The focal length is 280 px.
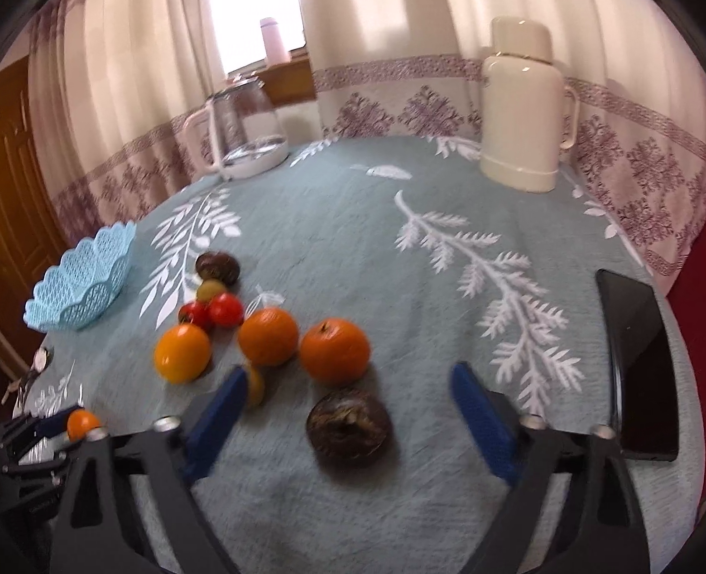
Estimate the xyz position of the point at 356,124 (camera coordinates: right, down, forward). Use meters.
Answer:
(0.009, -0.370, 0.558)

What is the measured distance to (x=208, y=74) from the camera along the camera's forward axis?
521 mm

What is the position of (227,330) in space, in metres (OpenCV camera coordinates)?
(-0.098, 0.034, 0.201)

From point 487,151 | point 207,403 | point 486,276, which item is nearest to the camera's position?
point 207,403

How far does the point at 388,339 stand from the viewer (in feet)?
0.58

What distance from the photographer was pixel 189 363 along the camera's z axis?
15.7 cm

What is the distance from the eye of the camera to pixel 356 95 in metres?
0.52

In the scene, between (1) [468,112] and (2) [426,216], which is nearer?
(2) [426,216]

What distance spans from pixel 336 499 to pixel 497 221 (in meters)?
0.28

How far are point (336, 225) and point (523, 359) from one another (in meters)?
0.21

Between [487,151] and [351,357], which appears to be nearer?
[351,357]

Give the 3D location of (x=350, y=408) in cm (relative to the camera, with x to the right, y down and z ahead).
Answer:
(-0.1, 5.7, 12.2)

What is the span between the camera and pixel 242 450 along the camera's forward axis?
127 mm

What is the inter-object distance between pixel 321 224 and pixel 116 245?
331 millimetres

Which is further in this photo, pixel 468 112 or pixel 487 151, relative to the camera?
pixel 468 112

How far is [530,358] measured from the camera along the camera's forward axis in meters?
0.14

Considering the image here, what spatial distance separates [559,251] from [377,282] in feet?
0.59

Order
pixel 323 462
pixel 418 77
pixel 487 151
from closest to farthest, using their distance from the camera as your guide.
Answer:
pixel 323 462, pixel 487 151, pixel 418 77

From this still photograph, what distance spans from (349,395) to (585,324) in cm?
17.7

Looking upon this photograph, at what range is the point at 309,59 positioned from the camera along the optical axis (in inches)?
19.57

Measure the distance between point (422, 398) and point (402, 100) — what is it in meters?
0.60

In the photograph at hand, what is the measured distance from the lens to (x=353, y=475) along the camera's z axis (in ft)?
0.38

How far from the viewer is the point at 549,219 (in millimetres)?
249
